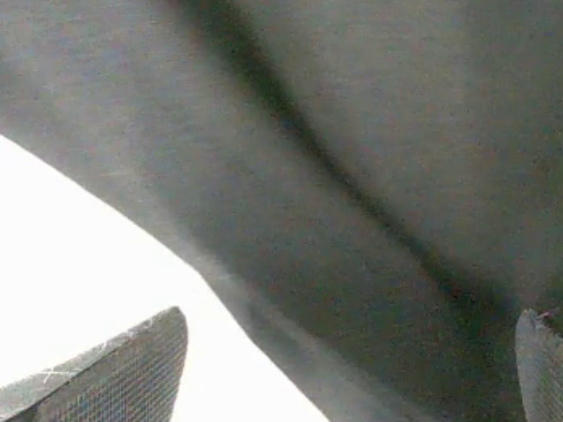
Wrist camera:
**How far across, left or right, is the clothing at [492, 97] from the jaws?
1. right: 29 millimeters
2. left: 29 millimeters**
1

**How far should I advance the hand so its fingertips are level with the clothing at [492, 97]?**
22 millimeters

